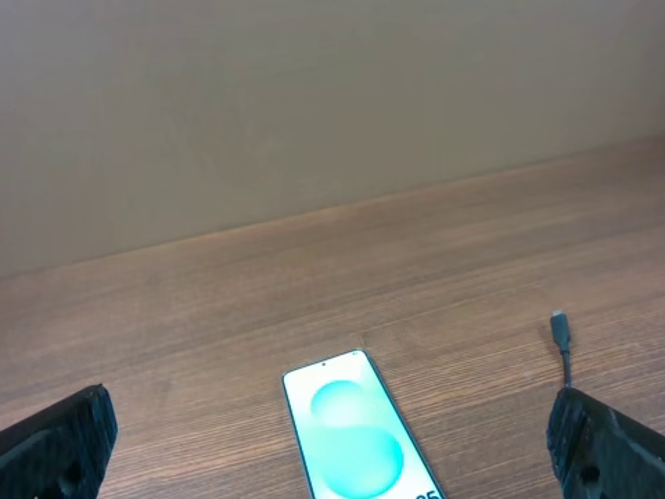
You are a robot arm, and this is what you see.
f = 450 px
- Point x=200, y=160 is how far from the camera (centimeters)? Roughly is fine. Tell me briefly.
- Roughly 57 centimetres.
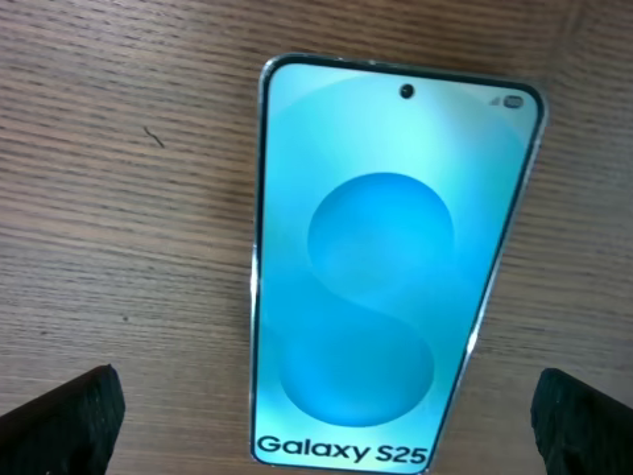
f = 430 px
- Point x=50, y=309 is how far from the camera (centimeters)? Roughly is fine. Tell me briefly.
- Roughly 14 centimetres.
